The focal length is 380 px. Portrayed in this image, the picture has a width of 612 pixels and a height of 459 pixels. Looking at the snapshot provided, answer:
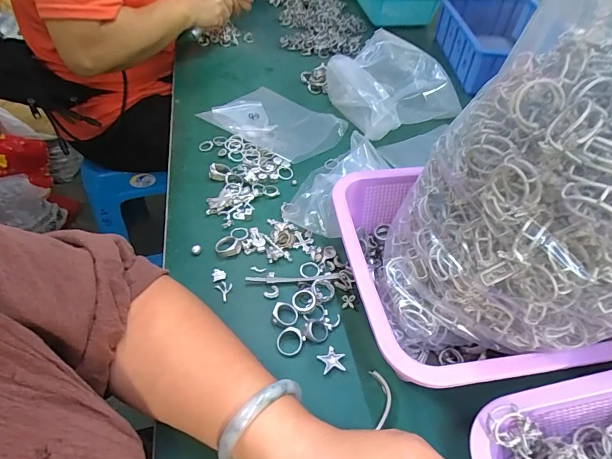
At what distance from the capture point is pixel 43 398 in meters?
0.195

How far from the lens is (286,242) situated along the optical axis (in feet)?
1.392

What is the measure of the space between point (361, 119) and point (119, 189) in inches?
24.23

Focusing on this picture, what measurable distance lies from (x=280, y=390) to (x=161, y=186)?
781 millimetres

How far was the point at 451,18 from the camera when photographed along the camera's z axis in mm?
778

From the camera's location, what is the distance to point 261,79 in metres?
0.697

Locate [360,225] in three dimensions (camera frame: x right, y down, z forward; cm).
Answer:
(6.0, -0.5, 42.0)

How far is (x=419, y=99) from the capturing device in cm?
55.9

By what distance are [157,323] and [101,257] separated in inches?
2.41

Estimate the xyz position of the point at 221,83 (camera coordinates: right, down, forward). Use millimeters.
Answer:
(-153, -264, 685)

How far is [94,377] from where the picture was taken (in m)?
0.254

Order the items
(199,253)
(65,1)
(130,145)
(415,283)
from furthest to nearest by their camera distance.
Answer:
(130,145) > (65,1) > (199,253) > (415,283)

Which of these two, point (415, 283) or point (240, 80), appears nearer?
point (415, 283)

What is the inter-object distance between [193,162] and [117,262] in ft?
0.904

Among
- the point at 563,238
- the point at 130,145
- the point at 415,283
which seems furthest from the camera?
the point at 130,145

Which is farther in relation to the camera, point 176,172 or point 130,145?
point 130,145

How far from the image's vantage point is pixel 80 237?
284 millimetres

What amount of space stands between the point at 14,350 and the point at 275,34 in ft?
2.538

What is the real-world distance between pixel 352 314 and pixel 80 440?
0.797ft

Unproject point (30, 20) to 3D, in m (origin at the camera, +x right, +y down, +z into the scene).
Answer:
(-0.450, -0.341, 0.621)

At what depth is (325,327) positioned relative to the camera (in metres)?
0.361

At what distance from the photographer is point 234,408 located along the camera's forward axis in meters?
0.245

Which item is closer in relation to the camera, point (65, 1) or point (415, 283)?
point (415, 283)
